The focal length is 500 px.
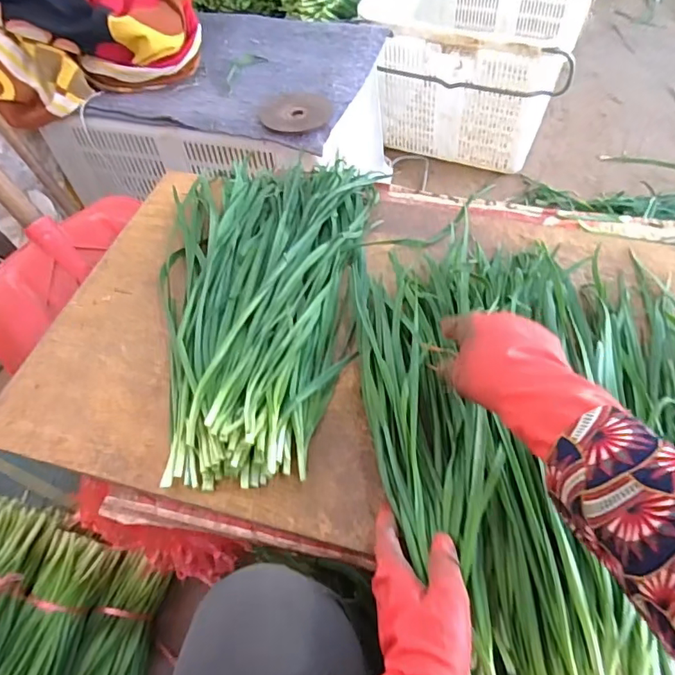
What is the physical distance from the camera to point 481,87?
3.582ft

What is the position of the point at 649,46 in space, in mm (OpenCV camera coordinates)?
(1021, -948, 1545)

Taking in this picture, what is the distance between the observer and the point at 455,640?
332 mm

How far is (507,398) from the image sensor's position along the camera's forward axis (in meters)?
0.348

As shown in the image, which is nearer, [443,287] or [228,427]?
[228,427]

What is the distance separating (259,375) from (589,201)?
1.049m

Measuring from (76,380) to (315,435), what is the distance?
290 mm

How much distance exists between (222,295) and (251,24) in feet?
2.645

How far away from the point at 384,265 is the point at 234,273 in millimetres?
187

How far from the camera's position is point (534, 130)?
122.2 centimetres

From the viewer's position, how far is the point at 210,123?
87.2cm

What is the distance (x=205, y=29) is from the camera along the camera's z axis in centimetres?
106.6

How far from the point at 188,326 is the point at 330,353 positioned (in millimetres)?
152

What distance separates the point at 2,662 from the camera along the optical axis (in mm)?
653

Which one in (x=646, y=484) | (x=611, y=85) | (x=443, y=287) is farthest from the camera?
(x=611, y=85)

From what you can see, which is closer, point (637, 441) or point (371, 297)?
point (637, 441)

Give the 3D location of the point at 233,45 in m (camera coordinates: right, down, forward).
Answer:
(-0.213, -0.609, 1.039)

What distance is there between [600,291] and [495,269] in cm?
12.6

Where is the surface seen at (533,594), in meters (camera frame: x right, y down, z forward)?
(0.152, 0.197, 0.376)

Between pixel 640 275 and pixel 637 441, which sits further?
pixel 640 275

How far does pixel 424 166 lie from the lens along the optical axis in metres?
1.302

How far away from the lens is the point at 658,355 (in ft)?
1.683

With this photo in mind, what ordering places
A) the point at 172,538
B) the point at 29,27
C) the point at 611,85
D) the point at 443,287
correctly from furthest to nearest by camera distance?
the point at 611,85 → the point at 29,27 → the point at 172,538 → the point at 443,287
